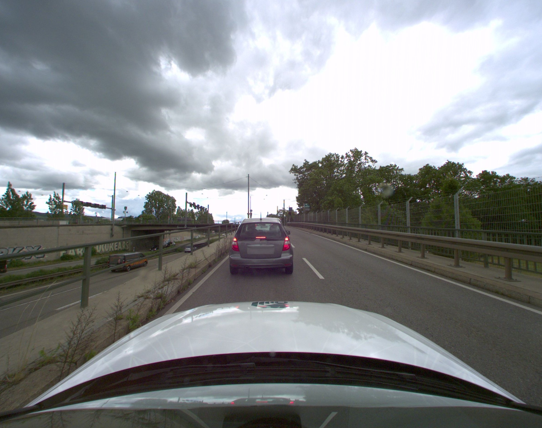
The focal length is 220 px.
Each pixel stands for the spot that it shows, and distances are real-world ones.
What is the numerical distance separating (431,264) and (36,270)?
40.1 m

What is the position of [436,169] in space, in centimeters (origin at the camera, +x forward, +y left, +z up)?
(6312, -4616, 1212)

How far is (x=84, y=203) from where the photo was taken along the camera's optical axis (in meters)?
63.9

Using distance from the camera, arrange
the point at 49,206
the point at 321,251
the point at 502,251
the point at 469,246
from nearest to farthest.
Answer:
the point at 502,251, the point at 469,246, the point at 321,251, the point at 49,206

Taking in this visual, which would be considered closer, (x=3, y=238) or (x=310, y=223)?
(x=310, y=223)

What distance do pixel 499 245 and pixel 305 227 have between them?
25319 mm

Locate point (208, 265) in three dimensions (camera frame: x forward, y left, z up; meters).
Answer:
(6.96, 1.95, -1.62)

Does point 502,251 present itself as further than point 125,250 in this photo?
No

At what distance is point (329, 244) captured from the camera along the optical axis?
12812 millimetres

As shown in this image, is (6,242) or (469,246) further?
(6,242)

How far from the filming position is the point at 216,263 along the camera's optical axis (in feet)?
24.5

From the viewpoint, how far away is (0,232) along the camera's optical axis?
28.1 m

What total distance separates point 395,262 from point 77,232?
5119 cm

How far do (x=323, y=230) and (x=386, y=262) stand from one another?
13377mm

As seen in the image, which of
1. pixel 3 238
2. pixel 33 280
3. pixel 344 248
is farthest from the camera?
pixel 3 238

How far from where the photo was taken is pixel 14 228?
29.6 metres

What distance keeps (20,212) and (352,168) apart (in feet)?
203

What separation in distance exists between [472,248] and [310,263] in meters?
4.28

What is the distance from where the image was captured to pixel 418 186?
60331mm

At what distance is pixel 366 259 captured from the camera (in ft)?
26.9

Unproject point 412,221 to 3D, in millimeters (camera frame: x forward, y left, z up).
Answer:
(9670, -6072, -334)

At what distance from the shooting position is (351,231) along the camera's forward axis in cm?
1380

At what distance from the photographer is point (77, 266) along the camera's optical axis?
22572 millimetres
